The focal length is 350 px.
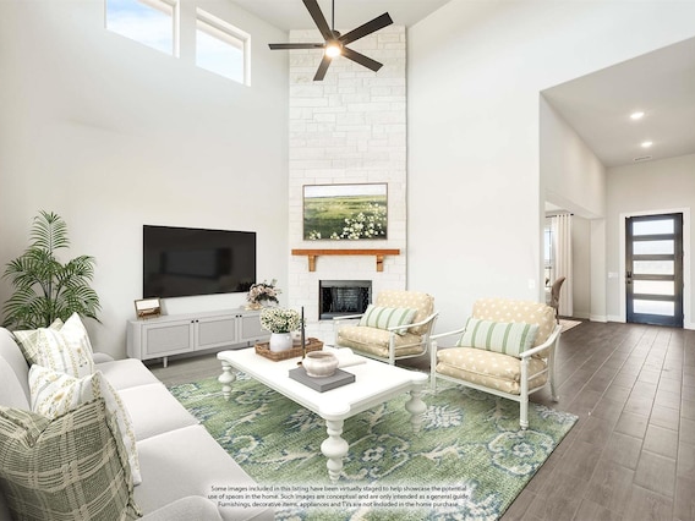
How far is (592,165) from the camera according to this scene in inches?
258

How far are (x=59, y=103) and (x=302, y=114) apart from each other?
310 cm

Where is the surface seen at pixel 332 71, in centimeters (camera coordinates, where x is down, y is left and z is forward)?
(-296, 24, 552)

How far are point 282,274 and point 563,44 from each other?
4651 mm

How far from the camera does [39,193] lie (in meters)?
3.55

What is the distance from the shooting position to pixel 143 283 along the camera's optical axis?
13.9ft

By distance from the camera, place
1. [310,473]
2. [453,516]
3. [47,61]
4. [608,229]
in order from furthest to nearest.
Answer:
[608,229] > [47,61] > [310,473] > [453,516]

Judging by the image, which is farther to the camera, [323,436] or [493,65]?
[493,65]

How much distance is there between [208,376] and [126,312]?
1.31 meters

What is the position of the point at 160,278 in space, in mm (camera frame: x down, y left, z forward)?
(222, 2337, 4352)

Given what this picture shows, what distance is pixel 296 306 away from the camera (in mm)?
5521

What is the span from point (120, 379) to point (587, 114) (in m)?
6.15

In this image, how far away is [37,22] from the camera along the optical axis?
3551mm

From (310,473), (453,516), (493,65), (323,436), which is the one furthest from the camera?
(493,65)

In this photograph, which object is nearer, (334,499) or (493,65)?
(334,499)

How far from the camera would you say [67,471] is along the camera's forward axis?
850 millimetres

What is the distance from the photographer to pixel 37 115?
356 cm

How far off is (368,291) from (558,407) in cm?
301

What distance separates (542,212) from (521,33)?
2236mm

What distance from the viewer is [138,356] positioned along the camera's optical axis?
152 inches

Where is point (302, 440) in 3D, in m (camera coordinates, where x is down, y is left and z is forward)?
(1.23, 0.31, 2.41)

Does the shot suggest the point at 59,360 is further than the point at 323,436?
No

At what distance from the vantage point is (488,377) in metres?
2.79
